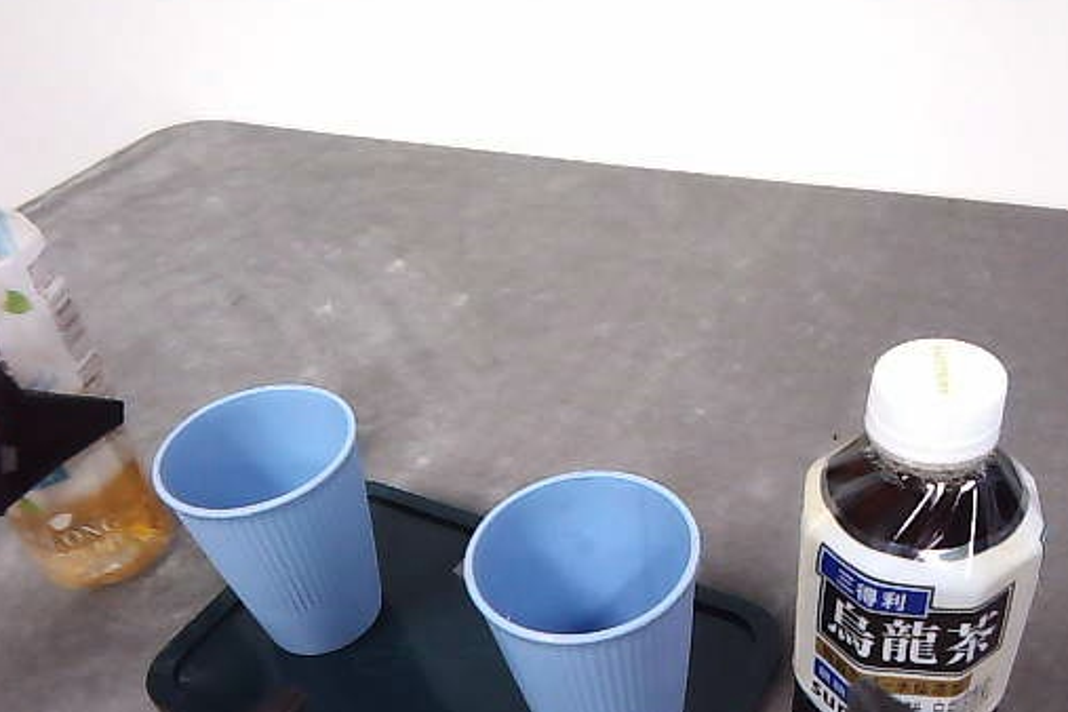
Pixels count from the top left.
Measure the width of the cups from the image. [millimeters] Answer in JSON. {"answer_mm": 75}
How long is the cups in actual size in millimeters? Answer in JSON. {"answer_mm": 121}
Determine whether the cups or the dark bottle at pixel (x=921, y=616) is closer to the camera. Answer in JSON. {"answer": "dark bottle"}
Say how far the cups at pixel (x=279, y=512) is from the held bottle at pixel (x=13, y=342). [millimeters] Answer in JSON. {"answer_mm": 129}
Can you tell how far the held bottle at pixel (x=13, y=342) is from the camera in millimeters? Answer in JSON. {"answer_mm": 383}
